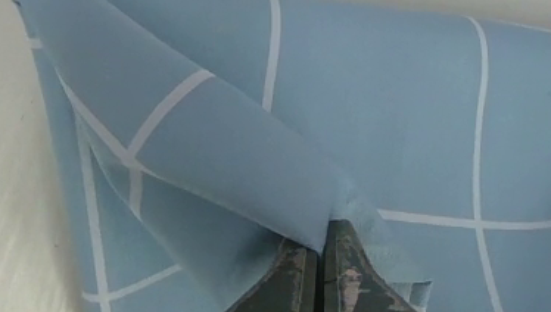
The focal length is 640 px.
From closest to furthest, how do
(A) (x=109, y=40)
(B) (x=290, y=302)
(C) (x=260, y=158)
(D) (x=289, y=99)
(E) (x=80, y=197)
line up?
(B) (x=290, y=302) → (C) (x=260, y=158) → (A) (x=109, y=40) → (D) (x=289, y=99) → (E) (x=80, y=197)

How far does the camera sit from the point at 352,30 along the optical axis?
0.685ft

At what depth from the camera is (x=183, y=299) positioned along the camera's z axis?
0.236m

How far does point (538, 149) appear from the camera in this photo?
0.233 metres

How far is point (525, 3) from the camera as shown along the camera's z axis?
0.321m

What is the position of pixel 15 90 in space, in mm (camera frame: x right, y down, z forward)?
(-85, -22, 218)

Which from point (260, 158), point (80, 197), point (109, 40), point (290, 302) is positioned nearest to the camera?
point (290, 302)

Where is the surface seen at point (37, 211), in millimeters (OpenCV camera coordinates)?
(-80, 19, 224)

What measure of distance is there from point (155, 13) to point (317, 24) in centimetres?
5.1

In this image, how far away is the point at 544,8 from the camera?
32.9 centimetres

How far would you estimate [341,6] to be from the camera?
21.0cm

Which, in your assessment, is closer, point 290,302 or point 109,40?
point 290,302

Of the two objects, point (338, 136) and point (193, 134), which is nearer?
point (193, 134)

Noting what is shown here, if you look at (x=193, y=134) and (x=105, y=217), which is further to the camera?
(x=105, y=217)

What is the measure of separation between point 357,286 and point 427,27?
14.2 centimetres

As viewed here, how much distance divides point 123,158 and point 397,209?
9.6cm

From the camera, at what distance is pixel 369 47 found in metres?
0.210

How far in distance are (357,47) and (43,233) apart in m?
0.124

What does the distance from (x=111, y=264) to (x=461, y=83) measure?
0.458 feet

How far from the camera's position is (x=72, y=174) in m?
0.219

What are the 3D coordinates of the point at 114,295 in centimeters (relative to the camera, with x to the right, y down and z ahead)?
(-5.7, 4.9, 23.1)

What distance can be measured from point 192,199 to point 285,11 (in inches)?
3.04

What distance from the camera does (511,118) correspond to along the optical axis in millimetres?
231
